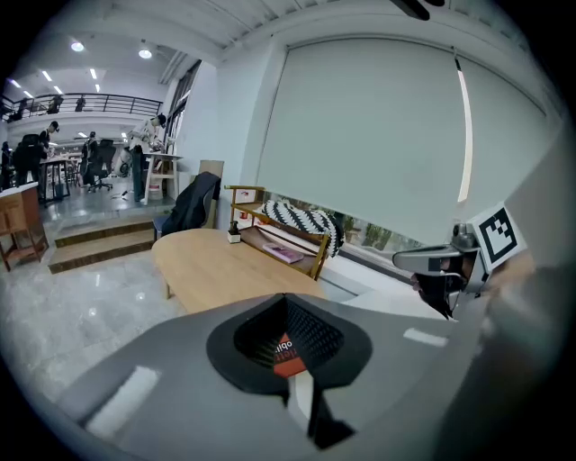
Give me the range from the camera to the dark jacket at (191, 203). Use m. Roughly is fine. ~1.0 m
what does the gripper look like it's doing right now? It seems to be holding or reaching for a small item with a red label, though the exact task isn't clear.
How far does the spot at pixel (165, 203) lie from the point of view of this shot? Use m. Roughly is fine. ~1.8 m
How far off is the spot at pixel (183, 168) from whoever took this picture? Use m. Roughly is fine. ~2.1 m
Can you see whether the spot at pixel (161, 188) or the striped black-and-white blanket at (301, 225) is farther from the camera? the spot at pixel (161, 188)
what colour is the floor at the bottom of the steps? It's a light grey.
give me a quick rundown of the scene It's a bright indoor workspace with a wooden table ahead, next to a bench by a large window with its blind mostly down. On the left, a couple of wooden steps lead up to an area with desks and several people. The gripper fills the bottom of the view, and a square black-and-white marker is visible on the right.
